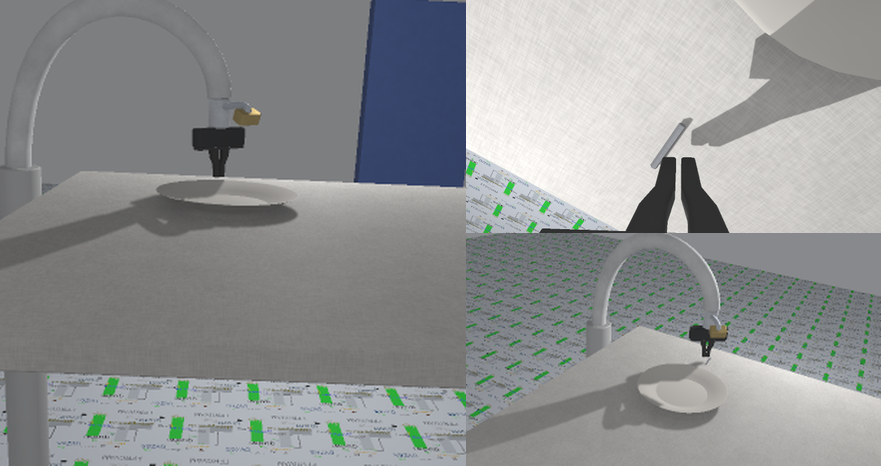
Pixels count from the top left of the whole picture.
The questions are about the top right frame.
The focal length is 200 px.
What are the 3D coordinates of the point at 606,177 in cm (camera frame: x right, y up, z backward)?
(-5.5, -5.0, -16.7)

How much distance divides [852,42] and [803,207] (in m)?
0.130

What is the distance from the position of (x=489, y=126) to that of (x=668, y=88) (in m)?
0.140

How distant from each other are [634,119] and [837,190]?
0.543 ft

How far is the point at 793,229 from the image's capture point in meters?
0.177

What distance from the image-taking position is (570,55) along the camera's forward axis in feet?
0.427

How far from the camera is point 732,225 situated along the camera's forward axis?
179 millimetres

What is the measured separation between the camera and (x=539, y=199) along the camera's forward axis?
4.042ft

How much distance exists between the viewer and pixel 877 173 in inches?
5.93

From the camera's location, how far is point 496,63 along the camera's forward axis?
0.443 ft

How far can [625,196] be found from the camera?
174 mm

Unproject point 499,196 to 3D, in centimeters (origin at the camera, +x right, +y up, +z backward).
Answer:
(-106.0, -48.7, -124.1)

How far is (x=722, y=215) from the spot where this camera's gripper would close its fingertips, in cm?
7.4

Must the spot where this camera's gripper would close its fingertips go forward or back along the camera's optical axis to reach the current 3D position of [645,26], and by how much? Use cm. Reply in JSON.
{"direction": "back", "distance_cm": 1.8}

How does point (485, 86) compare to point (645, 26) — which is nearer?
point (645, 26)

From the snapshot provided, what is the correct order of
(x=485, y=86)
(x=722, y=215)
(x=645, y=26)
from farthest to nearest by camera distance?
(x=722, y=215), (x=485, y=86), (x=645, y=26)

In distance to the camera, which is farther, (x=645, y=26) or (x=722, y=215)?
(x=722, y=215)

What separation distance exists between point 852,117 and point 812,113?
0.026m

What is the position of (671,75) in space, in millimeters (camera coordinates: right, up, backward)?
(-1, 27, -131)

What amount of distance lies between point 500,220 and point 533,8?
5.768ft

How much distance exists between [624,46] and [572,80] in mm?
43

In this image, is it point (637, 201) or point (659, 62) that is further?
point (637, 201)

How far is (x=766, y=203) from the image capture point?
16.8 cm

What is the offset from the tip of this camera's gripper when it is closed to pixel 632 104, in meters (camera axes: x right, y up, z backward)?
(-0.032, 0.042, -0.002)

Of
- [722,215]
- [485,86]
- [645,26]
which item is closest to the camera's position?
[645,26]

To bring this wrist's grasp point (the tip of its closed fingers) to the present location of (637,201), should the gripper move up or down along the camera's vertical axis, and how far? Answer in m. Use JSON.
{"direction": "down", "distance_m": 0.040}

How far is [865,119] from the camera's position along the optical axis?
135 mm
